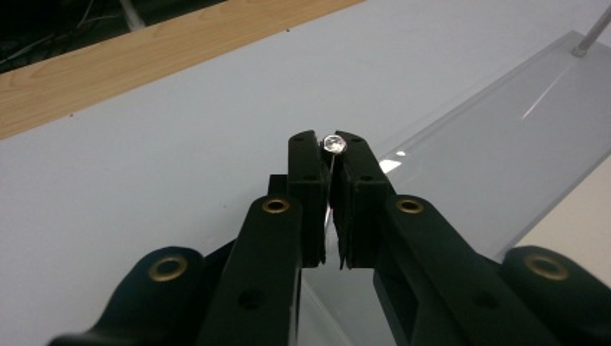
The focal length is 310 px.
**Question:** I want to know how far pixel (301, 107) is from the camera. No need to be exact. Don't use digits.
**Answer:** Eighteen centimetres

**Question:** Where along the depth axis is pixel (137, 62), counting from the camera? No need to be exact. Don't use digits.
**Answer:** Twenty-four centimetres

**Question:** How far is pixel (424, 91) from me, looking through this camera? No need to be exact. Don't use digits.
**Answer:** Nineteen centimetres

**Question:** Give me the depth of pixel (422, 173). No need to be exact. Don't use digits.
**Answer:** Sixteen centimetres

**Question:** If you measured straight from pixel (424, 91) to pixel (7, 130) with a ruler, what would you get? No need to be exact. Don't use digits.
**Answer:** Twenty-seven centimetres

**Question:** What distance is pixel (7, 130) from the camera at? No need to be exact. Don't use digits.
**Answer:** Twenty centimetres

